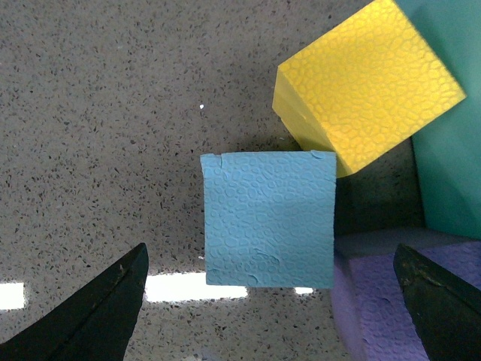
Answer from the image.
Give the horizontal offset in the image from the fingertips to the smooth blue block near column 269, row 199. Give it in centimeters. right by 0.4
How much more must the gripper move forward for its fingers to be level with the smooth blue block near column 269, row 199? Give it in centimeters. 3.2
